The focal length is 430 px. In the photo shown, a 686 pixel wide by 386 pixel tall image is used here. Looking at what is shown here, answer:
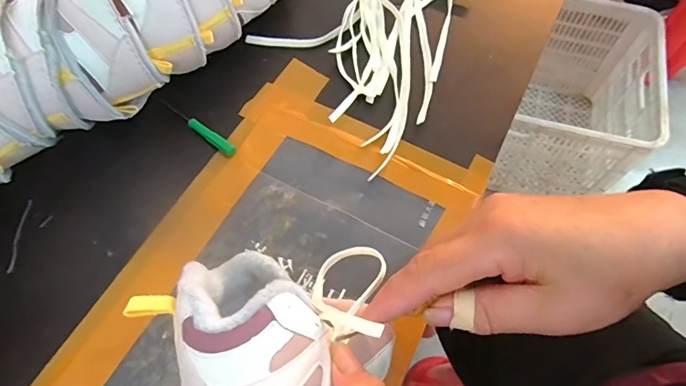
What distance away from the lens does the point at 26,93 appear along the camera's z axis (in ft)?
0.97

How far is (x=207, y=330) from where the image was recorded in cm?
18.8

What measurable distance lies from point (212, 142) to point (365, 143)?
126mm

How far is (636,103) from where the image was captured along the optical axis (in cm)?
99.0

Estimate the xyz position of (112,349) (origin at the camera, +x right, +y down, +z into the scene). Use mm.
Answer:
(-152, 103, 283)

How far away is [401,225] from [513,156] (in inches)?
38.07

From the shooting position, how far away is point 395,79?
379mm

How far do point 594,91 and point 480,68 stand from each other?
3.574 ft

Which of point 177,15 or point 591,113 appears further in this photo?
point 591,113

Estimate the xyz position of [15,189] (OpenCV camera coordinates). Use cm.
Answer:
(-25.9, -0.3, 34.0)

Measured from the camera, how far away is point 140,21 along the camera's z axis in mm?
317

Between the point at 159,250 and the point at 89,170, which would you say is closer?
the point at 159,250

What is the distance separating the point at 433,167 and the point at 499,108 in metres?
0.09

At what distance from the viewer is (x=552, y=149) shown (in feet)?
3.32

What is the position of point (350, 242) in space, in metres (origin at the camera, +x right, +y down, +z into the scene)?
(0.006, 0.036, 0.313)

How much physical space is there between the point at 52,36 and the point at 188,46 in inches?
3.57

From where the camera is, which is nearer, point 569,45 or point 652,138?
point 652,138

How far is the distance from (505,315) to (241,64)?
12.29 inches

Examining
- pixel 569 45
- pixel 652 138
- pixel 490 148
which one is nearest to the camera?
pixel 490 148

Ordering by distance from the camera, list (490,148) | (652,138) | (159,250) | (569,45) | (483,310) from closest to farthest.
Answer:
(483,310), (159,250), (490,148), (652,138), (569,45)

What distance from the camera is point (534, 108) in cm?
129.0

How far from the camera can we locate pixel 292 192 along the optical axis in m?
0.33

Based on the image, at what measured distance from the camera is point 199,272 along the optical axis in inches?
8.73
